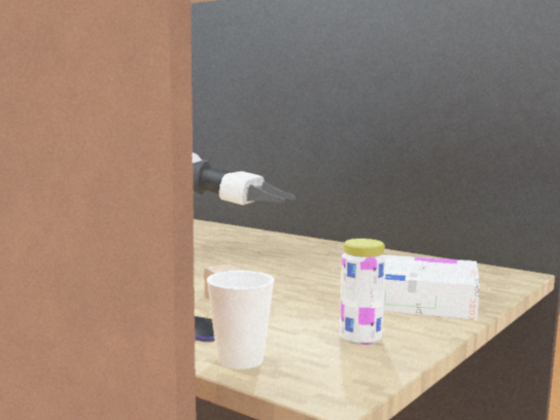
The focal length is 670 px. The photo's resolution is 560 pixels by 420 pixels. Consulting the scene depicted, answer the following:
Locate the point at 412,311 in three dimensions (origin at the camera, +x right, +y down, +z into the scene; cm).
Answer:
(21.1, 16.3, 108.7)

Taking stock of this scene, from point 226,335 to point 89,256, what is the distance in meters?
0.37

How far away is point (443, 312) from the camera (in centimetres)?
107.6

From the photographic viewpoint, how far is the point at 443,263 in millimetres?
1193

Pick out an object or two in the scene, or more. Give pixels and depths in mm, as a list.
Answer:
- box (431, 287): 1074 mm
- cup (240, 316): 832 mm
- jar (362, 291): 928 mm

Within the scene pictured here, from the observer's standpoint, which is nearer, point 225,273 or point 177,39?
point 177,39

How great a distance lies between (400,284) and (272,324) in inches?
8.70

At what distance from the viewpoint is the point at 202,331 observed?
0.96 meters

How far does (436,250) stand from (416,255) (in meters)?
0.04

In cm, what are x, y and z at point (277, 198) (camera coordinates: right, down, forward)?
(-0.6, -2.4, 137.3)

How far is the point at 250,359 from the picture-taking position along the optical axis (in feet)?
2.80

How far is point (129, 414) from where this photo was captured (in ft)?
1.64

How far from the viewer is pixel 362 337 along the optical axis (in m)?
0.94

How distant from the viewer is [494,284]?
4.169 ft

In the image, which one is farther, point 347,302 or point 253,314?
point 347,302

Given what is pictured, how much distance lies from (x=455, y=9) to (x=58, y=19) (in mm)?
1074

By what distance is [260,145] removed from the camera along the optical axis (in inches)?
67.80

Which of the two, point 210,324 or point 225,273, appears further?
point 210,324
